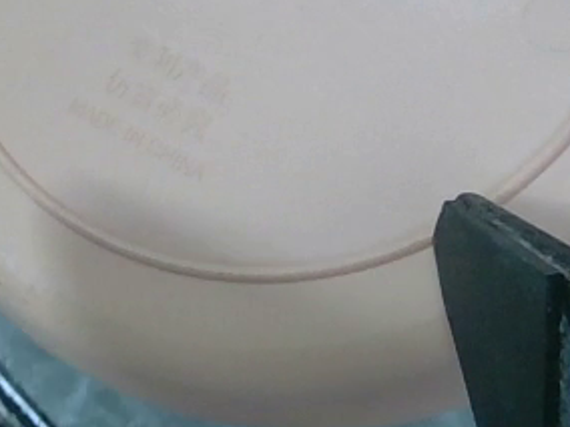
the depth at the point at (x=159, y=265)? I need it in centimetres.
Looks like 16.0 cm.
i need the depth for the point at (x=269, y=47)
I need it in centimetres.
Around 16.5 cm.
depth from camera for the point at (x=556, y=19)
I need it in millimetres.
About 154 mm from the camera.
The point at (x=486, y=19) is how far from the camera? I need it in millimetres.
It's 157 mm away.
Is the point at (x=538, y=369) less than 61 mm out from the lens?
Nope.
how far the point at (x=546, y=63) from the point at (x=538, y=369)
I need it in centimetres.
Straight line: 6.5 cm.
